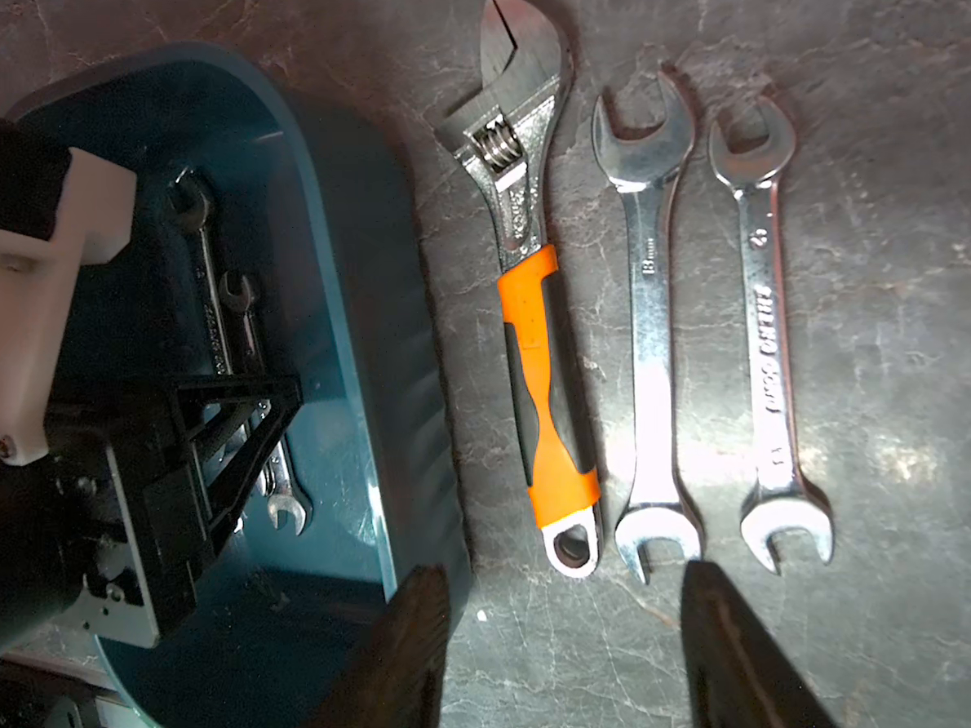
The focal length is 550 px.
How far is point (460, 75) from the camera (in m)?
0.210
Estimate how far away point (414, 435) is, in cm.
19.7
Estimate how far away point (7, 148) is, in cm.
15.9
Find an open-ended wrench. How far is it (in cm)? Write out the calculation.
Position in the image: (782, 508)
Edge pixels: (750, 148), (786, 529)
Span in the image = √((786 - 750)² + (529 - 148)²) = 383 px
Physical span ≈ 12.2 cm
Distance from the camera = focal length × physical span / span in the image = 550 × 12.2 / 383 = 17.5 cm
